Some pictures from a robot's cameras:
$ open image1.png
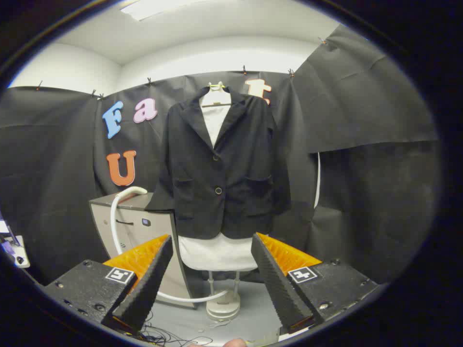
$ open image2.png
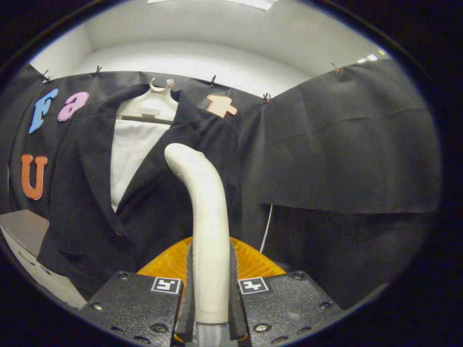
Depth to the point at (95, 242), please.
Estimated at 15.0 cm.

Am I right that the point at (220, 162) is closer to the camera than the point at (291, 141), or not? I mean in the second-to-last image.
yes

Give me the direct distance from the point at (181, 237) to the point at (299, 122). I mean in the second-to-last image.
It comes to 108.5 cm.

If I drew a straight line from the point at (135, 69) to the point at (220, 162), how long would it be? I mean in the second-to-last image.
About 157.1 cm, straight-line.

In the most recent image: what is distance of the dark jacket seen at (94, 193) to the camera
15.6 cm, roughly.

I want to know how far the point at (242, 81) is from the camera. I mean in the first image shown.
Looks like 98.9 cm.

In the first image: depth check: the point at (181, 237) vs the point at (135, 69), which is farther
The point at (135, 69), by depth.

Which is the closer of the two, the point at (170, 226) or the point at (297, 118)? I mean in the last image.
The point at (170, 226) is nearer.

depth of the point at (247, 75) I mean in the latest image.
Around 95.8 cm.

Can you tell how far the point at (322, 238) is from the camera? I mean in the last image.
The depth is 51.8 cm.

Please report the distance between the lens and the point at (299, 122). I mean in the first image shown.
Depth: 99.3 cm.

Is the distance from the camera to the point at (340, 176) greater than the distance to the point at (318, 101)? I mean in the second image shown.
no

